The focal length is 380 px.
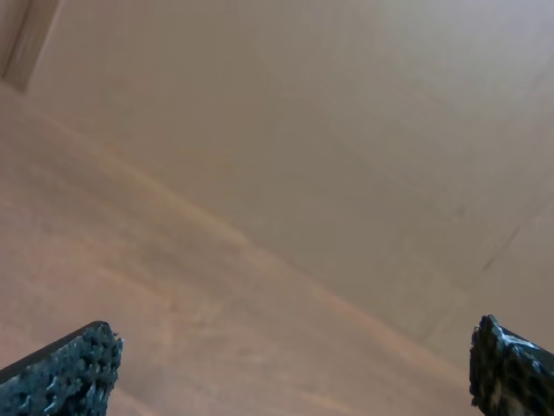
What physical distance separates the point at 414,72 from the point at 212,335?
461mm

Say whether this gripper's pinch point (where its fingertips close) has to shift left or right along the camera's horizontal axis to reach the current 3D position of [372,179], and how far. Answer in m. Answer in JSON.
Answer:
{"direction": "right", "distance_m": 0.151}

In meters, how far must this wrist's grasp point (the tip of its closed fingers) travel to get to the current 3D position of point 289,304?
0.457

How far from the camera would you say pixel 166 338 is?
374mm

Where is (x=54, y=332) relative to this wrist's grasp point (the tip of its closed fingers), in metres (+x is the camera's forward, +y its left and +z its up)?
(0.223, 0.188, -0.069)

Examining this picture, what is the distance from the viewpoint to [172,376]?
0.340 metres

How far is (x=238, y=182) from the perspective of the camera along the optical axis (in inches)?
25.10

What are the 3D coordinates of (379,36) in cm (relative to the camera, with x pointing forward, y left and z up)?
(54.5, -15.1, 25.3)

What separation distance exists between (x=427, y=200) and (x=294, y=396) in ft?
1.214

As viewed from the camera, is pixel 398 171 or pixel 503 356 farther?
pixel 398 171

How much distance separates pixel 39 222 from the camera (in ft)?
1.364

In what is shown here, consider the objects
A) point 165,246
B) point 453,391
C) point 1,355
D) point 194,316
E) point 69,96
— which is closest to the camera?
point 1,355

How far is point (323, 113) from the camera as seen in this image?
1.926 ft

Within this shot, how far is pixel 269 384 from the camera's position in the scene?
0.392m

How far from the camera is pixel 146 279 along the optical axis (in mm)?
429

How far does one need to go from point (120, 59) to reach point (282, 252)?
412 millimetres

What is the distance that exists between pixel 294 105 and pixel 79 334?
544 mm

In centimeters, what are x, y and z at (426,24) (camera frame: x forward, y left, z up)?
(53.1, -21.7, 26.6)

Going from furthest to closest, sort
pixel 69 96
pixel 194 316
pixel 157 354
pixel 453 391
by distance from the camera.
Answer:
1. pixel 69 96
2. pixel 453 391
3. pixel 194 316
4. pixel 157 354

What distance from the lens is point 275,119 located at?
23.69 inches

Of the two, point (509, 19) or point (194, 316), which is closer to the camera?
point (194, 316)

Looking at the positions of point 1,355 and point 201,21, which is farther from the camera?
point 201,21

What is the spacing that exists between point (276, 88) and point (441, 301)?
45.6 cm

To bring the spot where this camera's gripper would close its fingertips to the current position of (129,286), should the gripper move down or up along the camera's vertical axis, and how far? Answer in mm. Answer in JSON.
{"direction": "down", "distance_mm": 49}

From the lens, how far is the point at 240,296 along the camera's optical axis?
495 mm

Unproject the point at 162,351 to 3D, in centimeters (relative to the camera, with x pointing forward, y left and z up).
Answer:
(35.6, 10.7, -13.5)

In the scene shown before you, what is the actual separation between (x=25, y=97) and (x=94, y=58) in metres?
0.140
